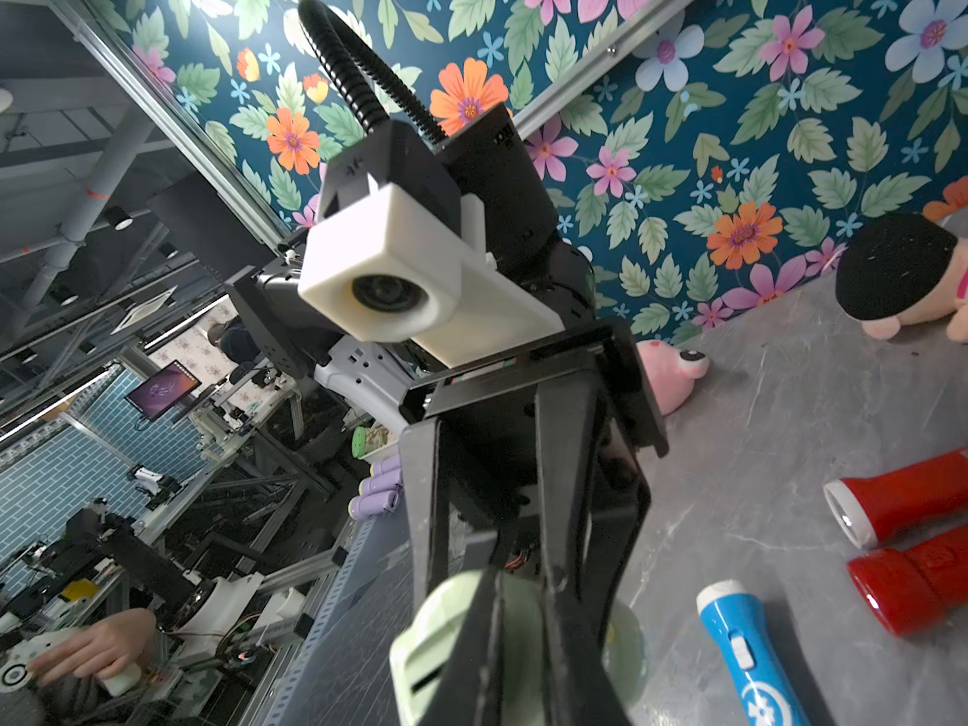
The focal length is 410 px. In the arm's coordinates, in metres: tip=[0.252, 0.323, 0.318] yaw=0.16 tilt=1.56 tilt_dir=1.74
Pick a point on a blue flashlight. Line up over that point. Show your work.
Blue flashlight: pixel (732, 610)
Where the gripper would land: (515, 589)
Offset right in the picture ≈ 0.021 m
Offset up in the picture ≈ 0.133 m, after correcting for the viewing angle (in raw pixels, the point is below the landing spot)
Picture right, in the arm's axes = (cos(yaw), sin(yaw)) = (cos(0.16), sin(0.16)) = (0.987, 0.159)
Picture up, in the arm's axes = (-sin(yaw), cos(yaw)) = (-0.159, 0.987)
Move = offset right * picture right + offset up * picture up = 0.021 * (0.987, 0.159) + 0.133 * (-0.159, 0.987) = (0.000, 0.135) m
Goal = tip + move = (0.252, 0.323) + (0.000, 0.135) = (0.252, 0.458) m
Distance to move = sqrt(0.000^2 + 0.135^2) = 0.135 m
Already lined up (within 0.02 m)? 0.135 >= 0.02, so no
